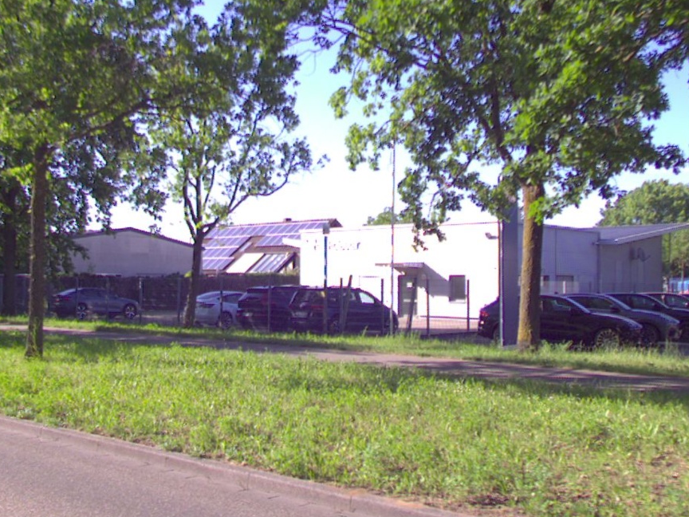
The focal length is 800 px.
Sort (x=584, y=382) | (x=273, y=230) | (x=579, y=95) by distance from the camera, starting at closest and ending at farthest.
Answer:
(x=579, y=95) < (x=584, y=382) < (x=273, y=230)

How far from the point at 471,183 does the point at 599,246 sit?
26202 millimetres

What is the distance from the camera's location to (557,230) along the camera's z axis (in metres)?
41.3

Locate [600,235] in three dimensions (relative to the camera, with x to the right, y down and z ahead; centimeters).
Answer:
(1393, -122, 4488)

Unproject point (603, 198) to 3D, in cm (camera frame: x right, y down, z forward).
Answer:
(529, -121, 1681)

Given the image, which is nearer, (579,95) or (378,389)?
(579,95)

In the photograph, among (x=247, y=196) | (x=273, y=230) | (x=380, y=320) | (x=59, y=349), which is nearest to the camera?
(x=59, y=349)

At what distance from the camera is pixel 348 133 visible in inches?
750

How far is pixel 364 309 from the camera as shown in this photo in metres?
25.4

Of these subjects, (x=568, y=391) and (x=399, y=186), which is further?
(x=399, y=186)

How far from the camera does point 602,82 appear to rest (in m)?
8.50

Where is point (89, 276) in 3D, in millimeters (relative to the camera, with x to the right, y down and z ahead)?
(-14893, 1019, 45512)

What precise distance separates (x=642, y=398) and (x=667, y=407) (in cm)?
73

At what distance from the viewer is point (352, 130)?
1901cm

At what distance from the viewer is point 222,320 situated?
90.9ft

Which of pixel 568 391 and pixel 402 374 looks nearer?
pixel 568 391

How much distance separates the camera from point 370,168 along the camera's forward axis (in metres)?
20.0

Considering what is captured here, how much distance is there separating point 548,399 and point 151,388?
506 cm

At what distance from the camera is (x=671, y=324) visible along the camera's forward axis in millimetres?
26009

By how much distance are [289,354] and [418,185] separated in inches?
293

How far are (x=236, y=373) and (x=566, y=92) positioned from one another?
6379 millimetres

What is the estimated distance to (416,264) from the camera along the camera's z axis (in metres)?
40.1

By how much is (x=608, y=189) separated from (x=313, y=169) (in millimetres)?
9830
